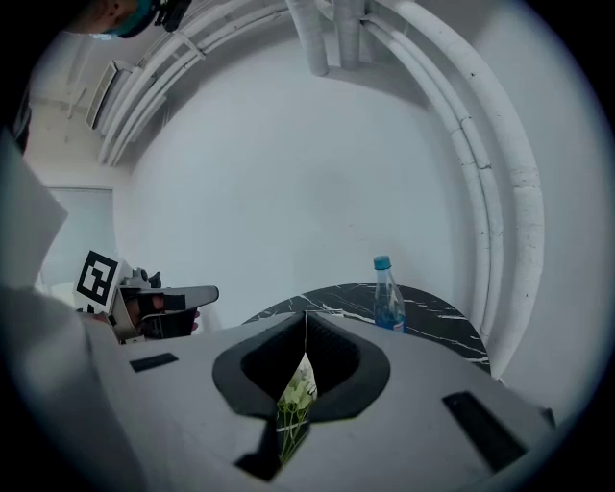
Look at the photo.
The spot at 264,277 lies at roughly 81.4 cm from the camera.
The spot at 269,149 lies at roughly 72.7 cm from the camera.
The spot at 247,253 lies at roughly 82.8 cm from the camera.
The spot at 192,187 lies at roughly 90.2 cm from the camera.
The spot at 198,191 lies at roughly 88.9 cm from the camera.
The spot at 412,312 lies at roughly 35.3 cm from the camera.
